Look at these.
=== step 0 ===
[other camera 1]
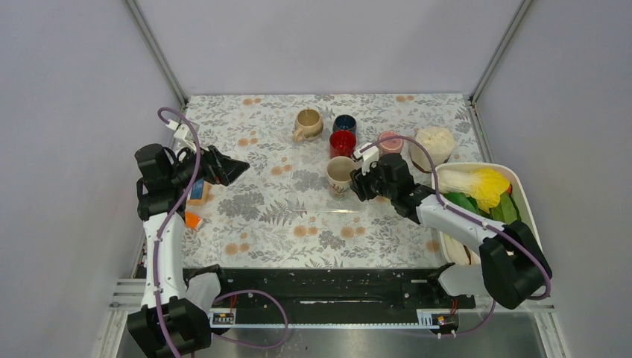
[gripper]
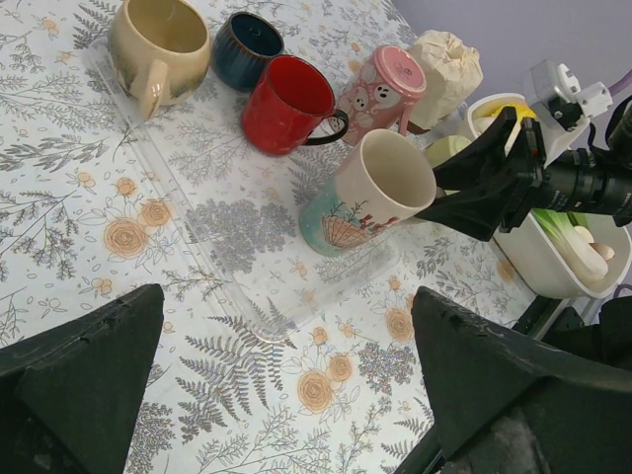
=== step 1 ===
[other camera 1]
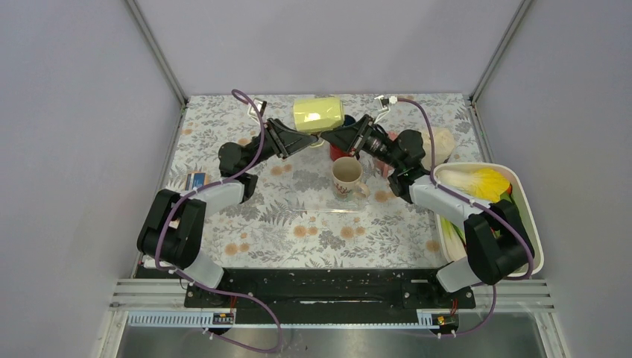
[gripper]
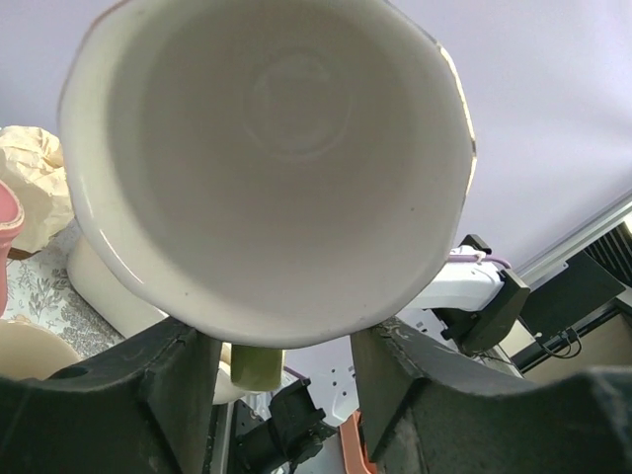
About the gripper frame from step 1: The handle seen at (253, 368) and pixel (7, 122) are 81 cm apart.
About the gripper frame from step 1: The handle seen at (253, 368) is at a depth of 12 cm.
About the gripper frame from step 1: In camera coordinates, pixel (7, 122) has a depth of 70 cm.
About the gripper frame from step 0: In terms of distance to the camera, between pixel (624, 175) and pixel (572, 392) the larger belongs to pixel (624, 175).
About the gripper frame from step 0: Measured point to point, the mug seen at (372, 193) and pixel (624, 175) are 22 cm apart.
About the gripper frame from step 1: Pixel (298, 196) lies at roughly 10 cm from the camera.
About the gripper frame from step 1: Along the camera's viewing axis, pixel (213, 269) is 9 cm out.
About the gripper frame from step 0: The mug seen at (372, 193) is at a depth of 39 cm.
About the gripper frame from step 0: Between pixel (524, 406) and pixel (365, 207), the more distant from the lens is pixel (365, 207).
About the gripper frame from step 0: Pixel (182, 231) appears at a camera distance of 42 cm.
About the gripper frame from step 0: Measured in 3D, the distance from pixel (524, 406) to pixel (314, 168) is 50 cm.
